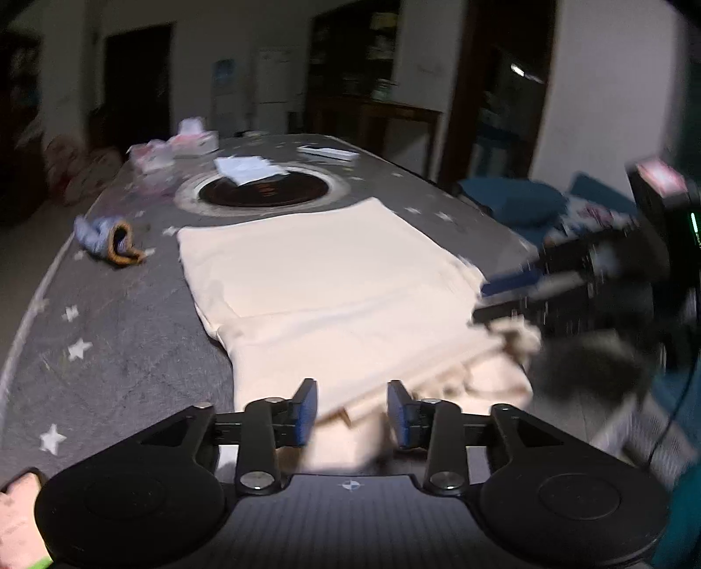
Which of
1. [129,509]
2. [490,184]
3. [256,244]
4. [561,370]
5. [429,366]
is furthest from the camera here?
[490,184]

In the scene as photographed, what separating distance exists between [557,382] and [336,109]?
8.522 ft

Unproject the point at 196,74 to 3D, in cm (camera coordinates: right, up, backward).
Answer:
(-219.2, 328.7, -330.1)

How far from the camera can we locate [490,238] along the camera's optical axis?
45.2cm

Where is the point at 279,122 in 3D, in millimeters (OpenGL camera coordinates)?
(-1046, 2631, -4009)

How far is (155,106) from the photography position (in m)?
3.263

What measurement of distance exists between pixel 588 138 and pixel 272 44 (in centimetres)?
434.6

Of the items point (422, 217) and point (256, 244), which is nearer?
point (256, 244)

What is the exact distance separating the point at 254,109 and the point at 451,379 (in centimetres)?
470.1

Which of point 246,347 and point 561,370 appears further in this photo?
point 561,370

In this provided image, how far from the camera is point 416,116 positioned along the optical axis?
219.3 cm

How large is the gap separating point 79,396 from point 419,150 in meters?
2.984

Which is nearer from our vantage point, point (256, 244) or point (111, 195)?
point (256, 244)

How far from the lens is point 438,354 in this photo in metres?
0.223

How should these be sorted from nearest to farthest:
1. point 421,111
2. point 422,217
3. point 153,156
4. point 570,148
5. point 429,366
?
point 429,366 → point 422,217 → point 153,156 → point 570,148 → point 421,111

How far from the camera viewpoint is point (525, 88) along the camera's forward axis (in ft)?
9.143

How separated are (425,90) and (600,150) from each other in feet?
5.371

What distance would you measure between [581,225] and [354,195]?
132.6 centimetres

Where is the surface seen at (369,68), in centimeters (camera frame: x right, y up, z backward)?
(18.4, 267.5, -292.5)

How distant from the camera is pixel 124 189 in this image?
0.531 meters

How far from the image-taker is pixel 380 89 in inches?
97.48

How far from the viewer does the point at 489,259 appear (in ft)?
1.293

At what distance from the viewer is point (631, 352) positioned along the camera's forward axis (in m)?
0.274
